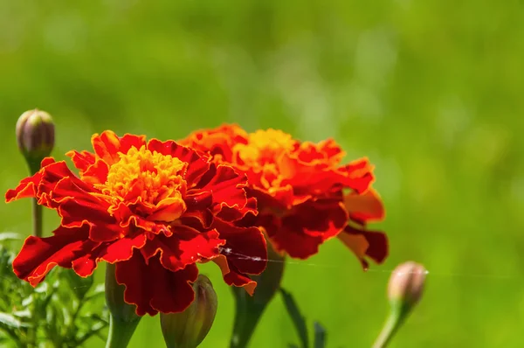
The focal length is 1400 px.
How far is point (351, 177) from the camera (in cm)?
31.0
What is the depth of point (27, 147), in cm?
31.1
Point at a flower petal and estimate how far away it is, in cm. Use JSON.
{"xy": [51, 253], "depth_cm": 26.6}
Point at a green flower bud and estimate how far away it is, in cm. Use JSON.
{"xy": [35, 135], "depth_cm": 31.0}
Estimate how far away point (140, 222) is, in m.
0.27
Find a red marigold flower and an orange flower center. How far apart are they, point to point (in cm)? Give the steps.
Red marigold flower: at (143, 220), depth ≈ 26.8 cm
Orange flower center: at (146, 179), depth ≈ 27.4 cm
Gap in the image plane ≈ 0.8 cm
Depth gap = 27.4 - 26.8 = 0.6 cm
Total distance = √(gap in the image plane² + depth gap²) = √(0.8² + 0.6²) = 1.0 cm
